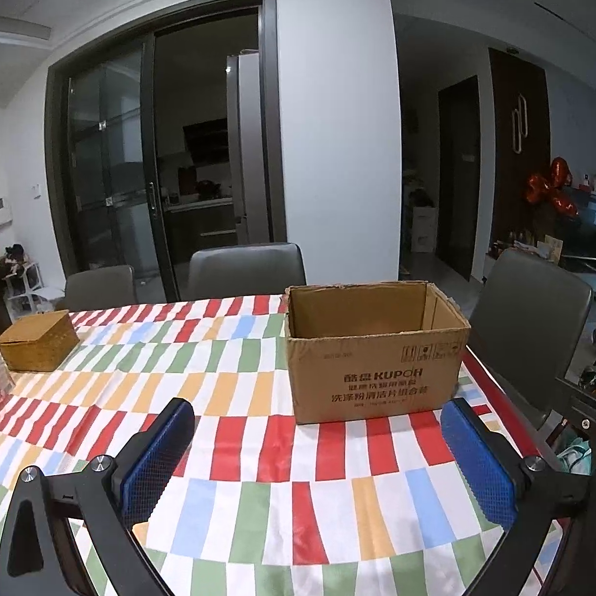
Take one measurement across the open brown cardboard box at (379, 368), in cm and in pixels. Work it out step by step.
Physical size ≈ 20.6 cm
Edges: (375, 283), (382, 417)
Size in pixels = √((382 − 375)² + (417 − 283)²) = 134 px
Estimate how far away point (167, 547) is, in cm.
22.8
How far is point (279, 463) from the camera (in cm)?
35.0
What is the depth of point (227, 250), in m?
0.905
